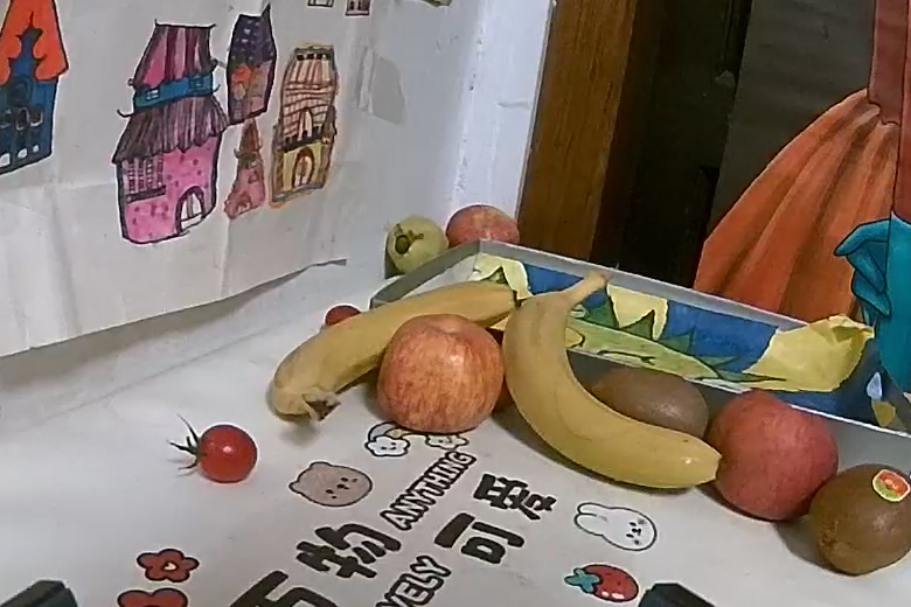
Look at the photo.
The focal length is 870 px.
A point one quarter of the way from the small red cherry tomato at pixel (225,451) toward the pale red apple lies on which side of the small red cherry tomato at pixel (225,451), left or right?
right
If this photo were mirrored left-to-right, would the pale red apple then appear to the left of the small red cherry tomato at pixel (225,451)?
yes
